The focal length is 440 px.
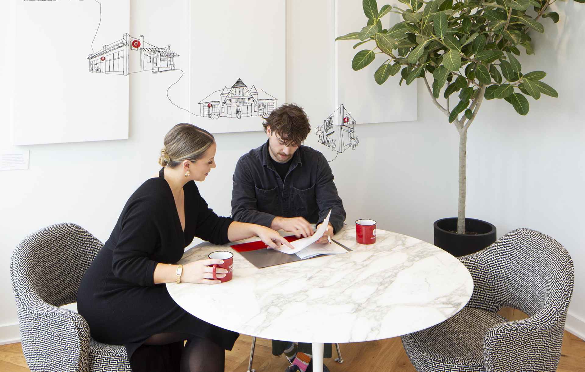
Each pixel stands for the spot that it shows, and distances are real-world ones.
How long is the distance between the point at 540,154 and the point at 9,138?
3222 millimetres

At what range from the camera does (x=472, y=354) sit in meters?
1.62

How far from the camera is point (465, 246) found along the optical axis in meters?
2.80

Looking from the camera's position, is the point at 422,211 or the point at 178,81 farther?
the point at 422,211

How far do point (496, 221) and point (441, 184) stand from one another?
0.51 metres

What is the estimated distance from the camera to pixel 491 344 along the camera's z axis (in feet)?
4.75

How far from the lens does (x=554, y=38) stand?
8.91 ft

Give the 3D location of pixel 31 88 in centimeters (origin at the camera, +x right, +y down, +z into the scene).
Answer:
(-139, -52, 234)

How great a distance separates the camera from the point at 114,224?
2.65m

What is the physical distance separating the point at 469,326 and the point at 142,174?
1979mm

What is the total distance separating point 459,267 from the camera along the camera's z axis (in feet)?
5.40

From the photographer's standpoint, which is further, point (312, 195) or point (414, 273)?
point (312, 195)

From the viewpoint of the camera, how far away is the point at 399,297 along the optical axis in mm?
1396

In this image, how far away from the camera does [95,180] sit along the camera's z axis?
258cm

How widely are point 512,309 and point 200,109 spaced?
245cm

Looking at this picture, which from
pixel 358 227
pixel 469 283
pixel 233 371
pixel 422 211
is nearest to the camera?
pixel 469 283

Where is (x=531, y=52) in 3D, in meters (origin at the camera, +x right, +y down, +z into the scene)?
(1.48, -0.83, 2.71)

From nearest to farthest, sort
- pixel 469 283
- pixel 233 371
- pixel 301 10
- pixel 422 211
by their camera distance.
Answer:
pixel 469 283, pixel 233 371, pixel 301 10, pixel 422 211

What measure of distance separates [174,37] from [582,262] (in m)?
2.86

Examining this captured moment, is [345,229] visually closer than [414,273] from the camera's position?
No

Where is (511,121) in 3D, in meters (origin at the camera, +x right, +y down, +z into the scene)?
(1.56, -0.46, 3.13)

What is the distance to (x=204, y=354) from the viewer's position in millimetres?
1560

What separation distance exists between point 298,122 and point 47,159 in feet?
4.73
